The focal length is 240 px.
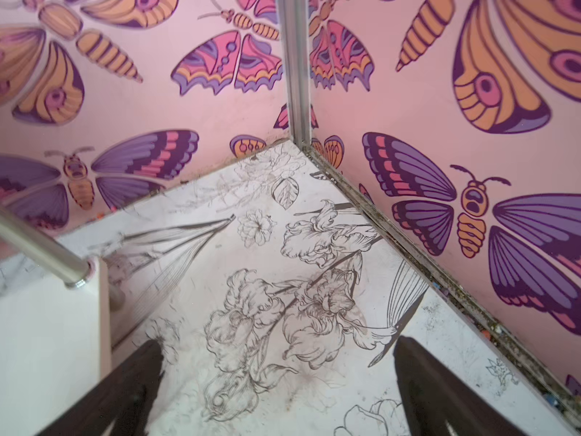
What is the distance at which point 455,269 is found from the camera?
309 mm

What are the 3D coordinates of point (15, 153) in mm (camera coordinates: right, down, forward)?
(-388, -84, 323)

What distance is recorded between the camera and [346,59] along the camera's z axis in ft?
1.088

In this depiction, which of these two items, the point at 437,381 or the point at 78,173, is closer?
the point at 437,381

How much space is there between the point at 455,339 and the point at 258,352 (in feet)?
0.627

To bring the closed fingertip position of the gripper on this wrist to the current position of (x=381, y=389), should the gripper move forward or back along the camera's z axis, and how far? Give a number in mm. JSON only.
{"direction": "forward", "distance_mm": 130}

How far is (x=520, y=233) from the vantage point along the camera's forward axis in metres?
0.226

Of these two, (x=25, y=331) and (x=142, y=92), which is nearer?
(x=25, y=331)

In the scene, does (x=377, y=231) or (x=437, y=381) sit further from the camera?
(x=377, y=231)

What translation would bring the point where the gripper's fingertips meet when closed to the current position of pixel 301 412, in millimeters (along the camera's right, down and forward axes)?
(14, 111, 124)

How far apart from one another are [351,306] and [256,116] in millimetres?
349

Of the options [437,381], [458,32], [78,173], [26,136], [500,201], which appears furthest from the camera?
[78,173]

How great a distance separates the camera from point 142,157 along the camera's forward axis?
1.329 feet

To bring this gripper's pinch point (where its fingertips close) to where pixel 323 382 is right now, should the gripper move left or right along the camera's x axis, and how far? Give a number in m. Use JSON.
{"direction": "right", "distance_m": 0.034}

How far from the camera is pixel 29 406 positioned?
0.176 m

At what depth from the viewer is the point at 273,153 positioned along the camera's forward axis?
46.3cm

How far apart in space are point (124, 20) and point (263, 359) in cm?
41.3

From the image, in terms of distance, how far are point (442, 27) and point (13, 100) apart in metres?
0.490

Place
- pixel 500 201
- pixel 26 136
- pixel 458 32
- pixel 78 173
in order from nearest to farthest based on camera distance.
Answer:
pixel 458 32 < pixel 500 201 < pixel 26 136 < pixel 78 173

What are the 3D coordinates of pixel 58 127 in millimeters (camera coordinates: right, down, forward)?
(-330, -119, 327)

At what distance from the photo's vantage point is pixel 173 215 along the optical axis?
1.254 feet

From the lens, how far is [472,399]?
0.222 ft

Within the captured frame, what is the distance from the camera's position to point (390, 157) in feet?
1.080

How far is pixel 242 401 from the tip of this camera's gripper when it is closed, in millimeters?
177

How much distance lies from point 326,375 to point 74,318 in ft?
0.793

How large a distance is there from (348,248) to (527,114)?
19.8 centimetres

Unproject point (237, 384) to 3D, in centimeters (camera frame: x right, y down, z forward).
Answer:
(-5.2, 15.0, 23.7)
